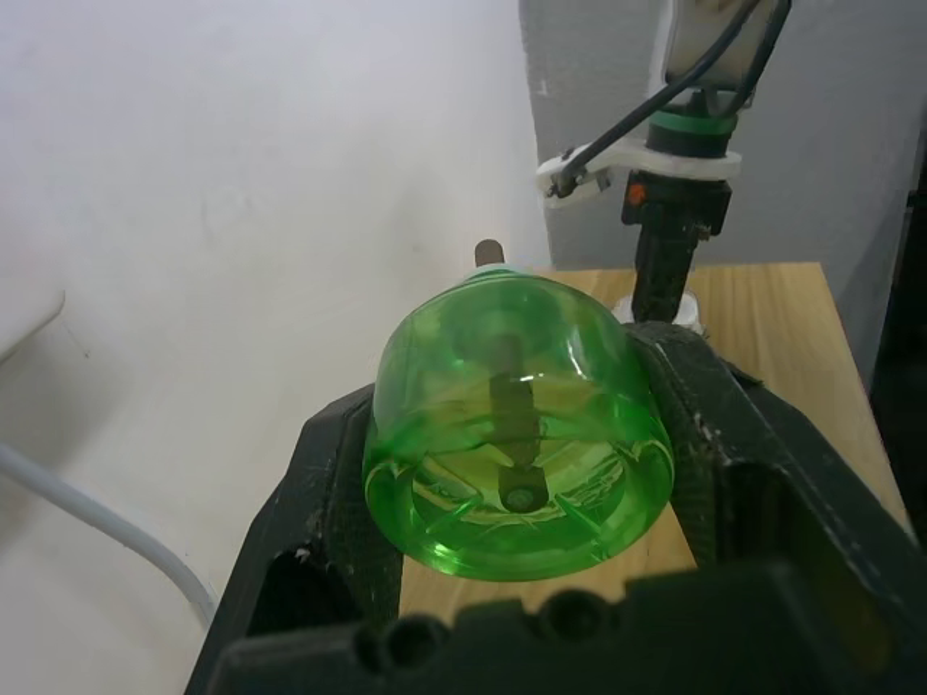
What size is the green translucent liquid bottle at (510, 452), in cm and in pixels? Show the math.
Real size ≈ 4.7 cm
Endpoints: (453, 288), (554, 575)
Apparent size = √((554 − 453)² + (575 − 288)²) = 304 px
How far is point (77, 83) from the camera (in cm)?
24.7
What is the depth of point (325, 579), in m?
0.065
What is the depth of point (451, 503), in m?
0.084
